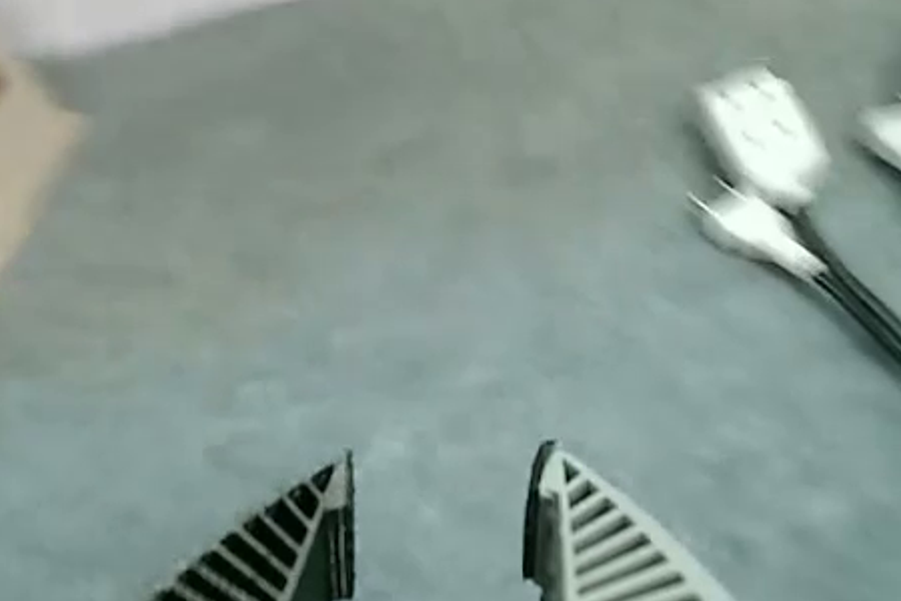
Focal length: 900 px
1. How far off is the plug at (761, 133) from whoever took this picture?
35 cm
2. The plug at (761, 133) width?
4 cm
